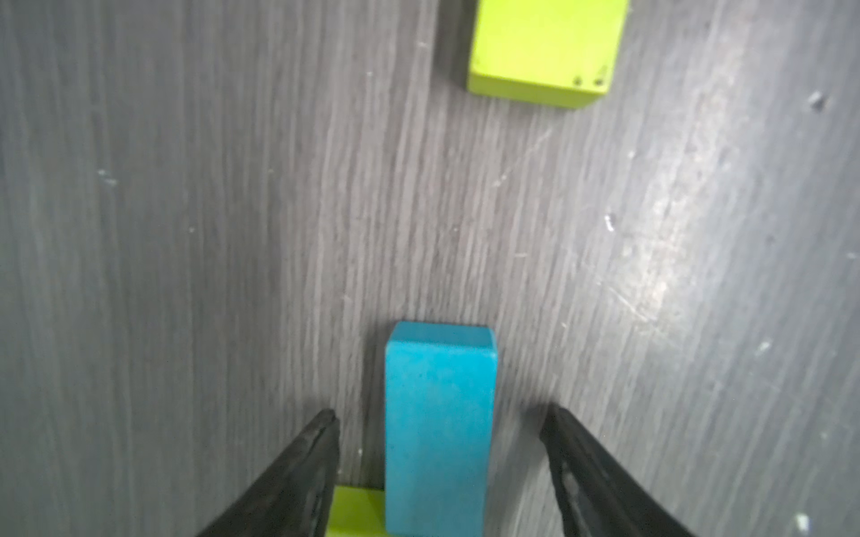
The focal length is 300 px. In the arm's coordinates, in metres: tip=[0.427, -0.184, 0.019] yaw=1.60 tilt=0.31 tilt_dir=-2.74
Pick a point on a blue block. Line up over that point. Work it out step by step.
Blue block: pixel (440, 359)
Where the gripper would land: (437, 428)
Offset right in the picture ≈ 0.003 m
Offset up in the picture ≈ 0.030 m
Picture right, in the arm's axes = (cos(yaw), sin(yaw)) = (cos(1.60), sin(1.60)) = (-0.029, 1.000)
Picture up, in the arm's axes = (-sin(yaw), cos(yaw)) = (-1.000, -0.029)
Move = offset right * picture right + offset up * picture up = 0.003 * (-0.029, 1.000) + 0.030 * (-1.000, -0.029) = (-0.030, 0.002) m
New position = tip + move = (0.427, -0.184) + (-0.030, 0.002) = (0.397, -0.182) m
Length of the move = sqrt((-0.030)^2 + 0.002^2) = 0.030 m
Lined up before moving (within 0.02 m)? 0.030 >= 0.02, so no
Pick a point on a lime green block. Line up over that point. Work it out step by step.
Lime green block: pixel (544, 45)
Where the gripper would land: (437, 428)
Offset right in the picture ≈ 0.024 m
Offset up in the picture ≈ 0.095 m
Picture right, in the arm's axes = (cos(yaw), sin(yaw)) = (cos(1.60), sin(1.60)) = (-0.029, 1.000)
Picture up, in the arm's axes = (-sin(yaw), cos(yaw)) = (-1.000, -0.029)
Move = offset right * picture right + offset up * picture up = 0.024 * (-0.029, 1.000) + 0.095 * (-1.000, -0.029) = (-0.096, 0.021) m
New position = tip + move = (0.427, -0.184) + (-0.096, 0.021) = (0.331, -0.163) m
Length of the move = sqrt((-0.096)^2 + 0.021^2) = 0.098 m
Lined up before moving (within 0.02 m)? 0.098 >= 0.02, so no
